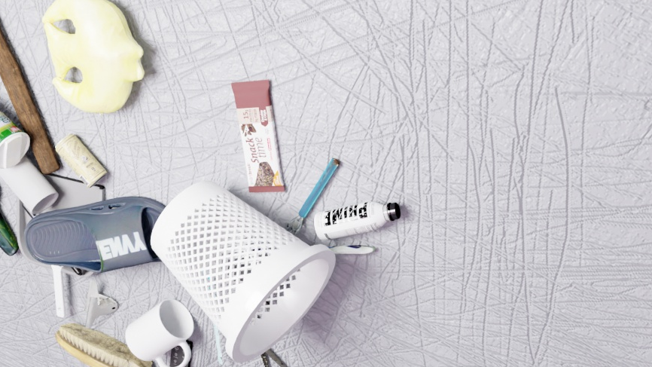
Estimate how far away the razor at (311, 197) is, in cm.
96.6
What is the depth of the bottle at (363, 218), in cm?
94.0
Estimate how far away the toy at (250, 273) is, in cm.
105.6
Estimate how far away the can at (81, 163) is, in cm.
106.7
